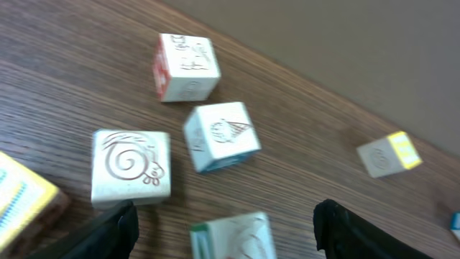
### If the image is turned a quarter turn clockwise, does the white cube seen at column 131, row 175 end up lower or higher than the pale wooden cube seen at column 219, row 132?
Higher.

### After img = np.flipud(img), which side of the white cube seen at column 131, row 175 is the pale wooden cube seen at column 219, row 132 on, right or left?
Right.

